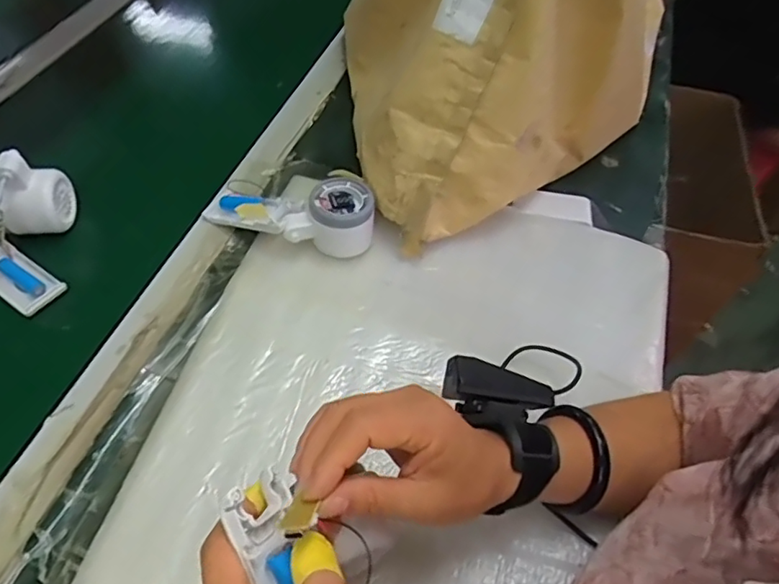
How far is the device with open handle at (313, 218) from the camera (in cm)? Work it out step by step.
Edge pixels: (214, 201), (370, 244)
Real span ≈ 15.2 cm
Span in the image = sqrt((370 - 214)^2 + (244 - 201)^2) = 162 px
Focal length ≈ 560 px
Distance = focal length * real span / span in the image = 560 * 15.2 / 162 = 52.5 cm
